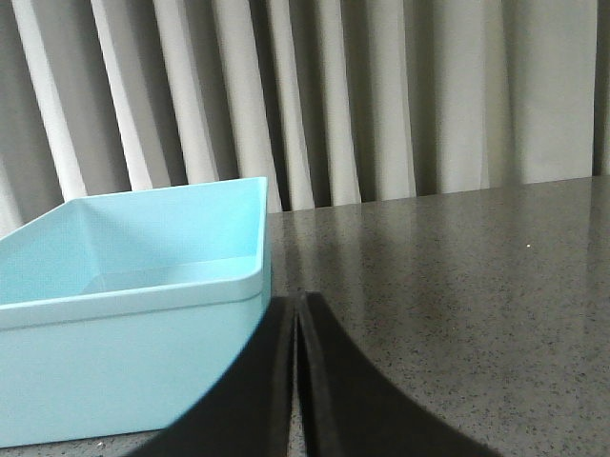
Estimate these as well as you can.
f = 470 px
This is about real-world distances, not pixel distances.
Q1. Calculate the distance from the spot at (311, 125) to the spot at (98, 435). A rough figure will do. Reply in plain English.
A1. Around 57 cm, point to point.

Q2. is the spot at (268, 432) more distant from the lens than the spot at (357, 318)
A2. No.

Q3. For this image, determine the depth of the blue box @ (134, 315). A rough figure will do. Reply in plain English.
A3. It's roughly 27 cm from the lens.

